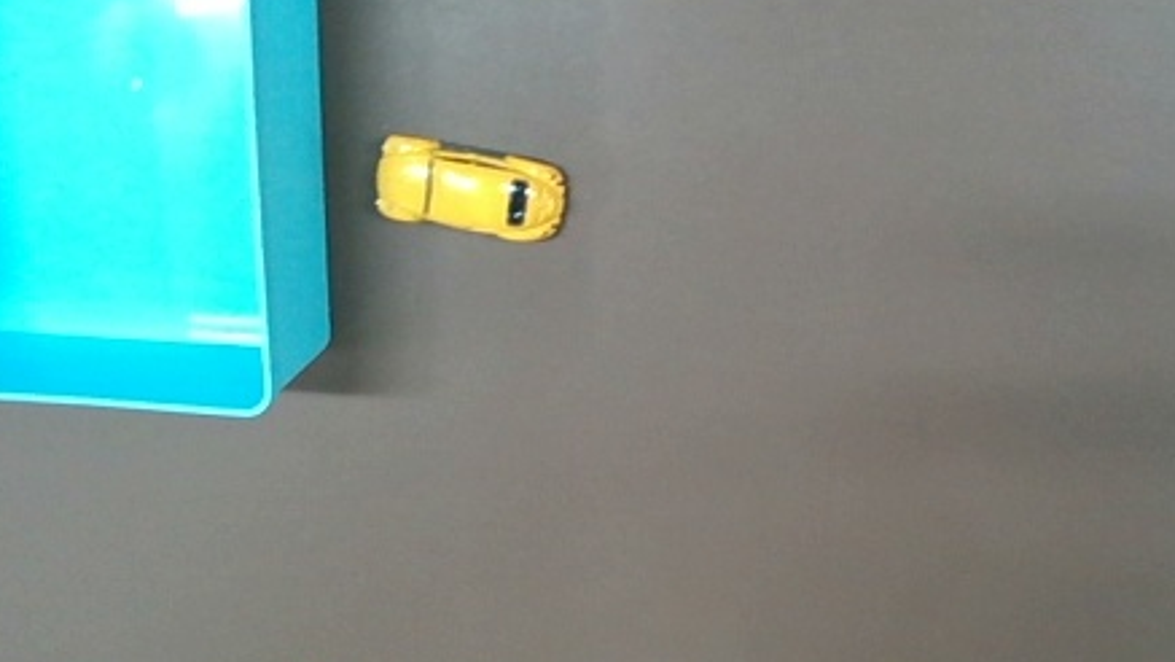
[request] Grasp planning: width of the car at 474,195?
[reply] 2in
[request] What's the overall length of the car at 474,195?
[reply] 4in
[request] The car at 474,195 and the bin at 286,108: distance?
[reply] 4in
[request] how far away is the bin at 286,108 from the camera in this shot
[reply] 22in
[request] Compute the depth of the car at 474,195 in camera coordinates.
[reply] 23in
